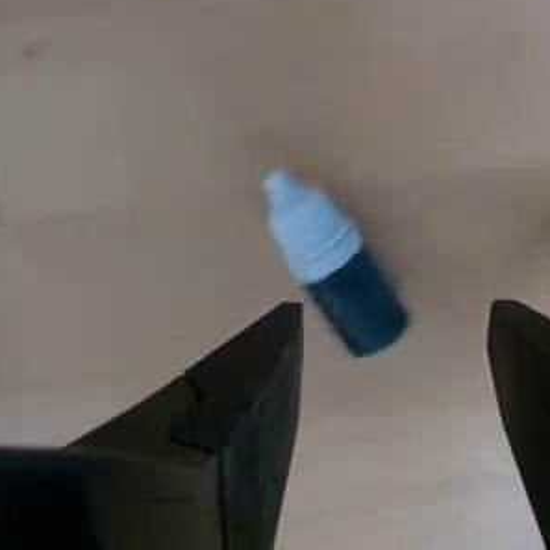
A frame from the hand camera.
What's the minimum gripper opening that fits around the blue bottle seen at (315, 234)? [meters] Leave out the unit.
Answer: 0.018
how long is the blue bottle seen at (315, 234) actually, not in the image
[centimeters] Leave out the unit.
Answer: 5.0
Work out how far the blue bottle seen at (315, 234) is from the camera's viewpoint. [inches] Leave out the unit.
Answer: 5.5
